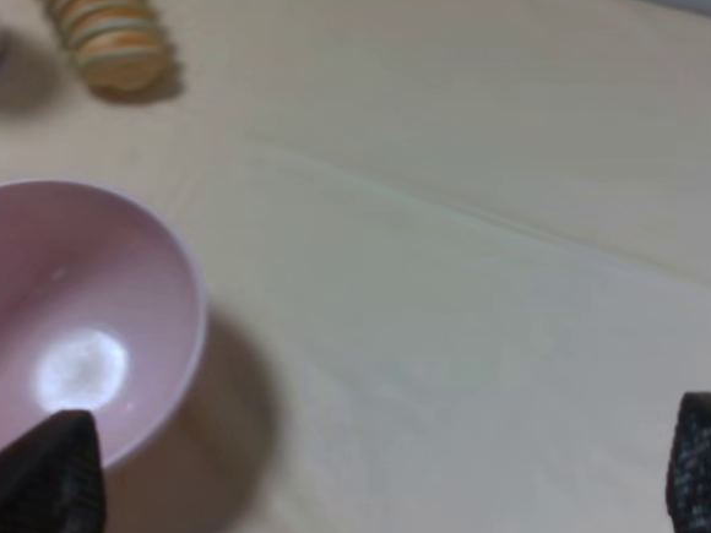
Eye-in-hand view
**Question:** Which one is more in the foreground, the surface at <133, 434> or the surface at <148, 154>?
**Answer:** surface at <133, 434>

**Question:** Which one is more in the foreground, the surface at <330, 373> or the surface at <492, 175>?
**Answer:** surface at <330, 373>

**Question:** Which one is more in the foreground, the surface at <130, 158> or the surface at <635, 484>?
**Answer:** surface at <635, 484>

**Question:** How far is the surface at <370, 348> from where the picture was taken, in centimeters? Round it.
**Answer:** 40

